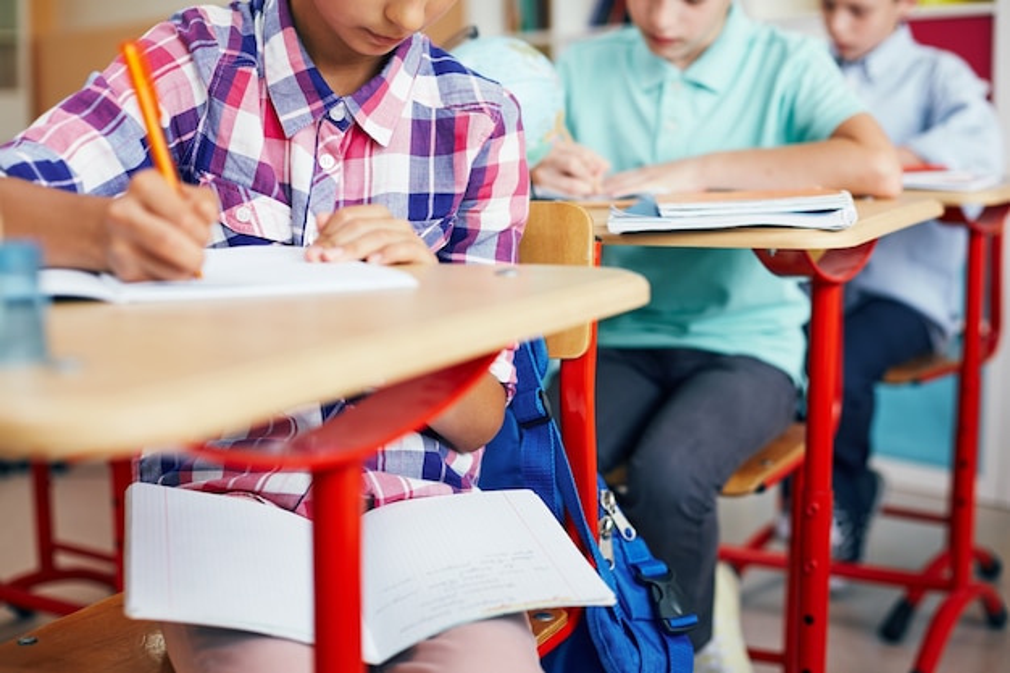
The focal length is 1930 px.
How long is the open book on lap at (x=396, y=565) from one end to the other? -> The real-world length of the open book on lap at (x=396, y=565) comes to approximately 0.33 m.
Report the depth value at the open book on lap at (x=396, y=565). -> By my estimate, the open book on lap at (x=396, y=565) is 1.38 m from the camera.
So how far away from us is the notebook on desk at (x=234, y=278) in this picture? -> Relative to the camera, the notebook on desk at (x=234, y=278) sits at a depth of 1.28 m.
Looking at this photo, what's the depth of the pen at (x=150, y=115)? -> Relative to the camera, the pen at (x=150, y=115) sits at a depth of 1.30 m.
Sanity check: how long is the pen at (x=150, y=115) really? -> Along its longest axis, the pen at (x=150, y=115) measures 0.16 m.
